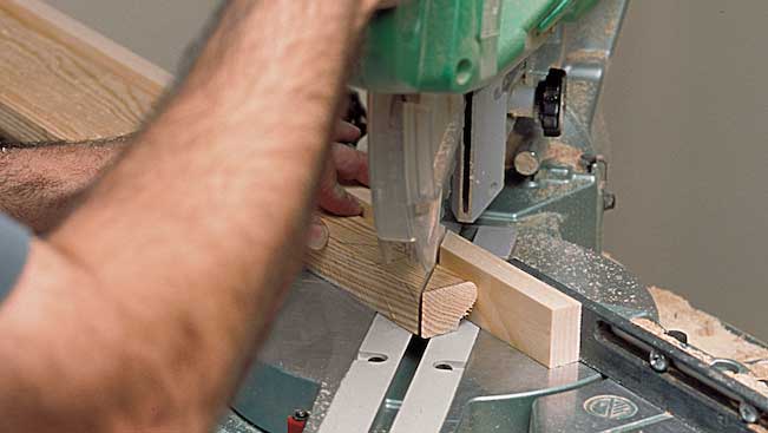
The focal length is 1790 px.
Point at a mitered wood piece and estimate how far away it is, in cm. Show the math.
Location: (391, 280)
Endpoints: (328, 244), (460, 319)
Size in the image = √((460 - 328)² + (319 - 244)²) = 152 px
True size ≈ 13.2 cm
Depth = focal length × true size / size in the image = 1790 × 13.2 / 152 = 155.4 cm
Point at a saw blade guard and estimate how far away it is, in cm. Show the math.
Location: (412, 169)
Endpoints: (408, 256), (417, 94)
Size in the image = √((417 - 408)² + (256 - 94)²) = 162 px
True size ≈ 12.7 cm
Depth = focal length × true size / size in the image = 1790 × 12.7 / 162 = 140.3 cm
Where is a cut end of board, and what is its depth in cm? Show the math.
Location: (517, 304)
Endpoints: (442, 242), (578, 356)
Size in the image = √((578 - 442)² + (356 - 242)²) = 177 px
True size ≈ 15.2 cm
Depth = focal length × true size / size in the image = 1790 × 15.2 / 177 = 153.7 cm
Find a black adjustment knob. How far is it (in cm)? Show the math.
Location: (551, 102)
Endpoints: (550, 136), (553, 69)
Size in the image = √((553 - 550)² + (136 - 69)²) = 67 px
True size ≈ 6.5 cm
Depth = focal length × true size / size in the image = 1790 × 6.5 / 67 = 173.7 cm
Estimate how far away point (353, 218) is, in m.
1.670
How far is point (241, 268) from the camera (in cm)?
109.7
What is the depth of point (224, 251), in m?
1.091
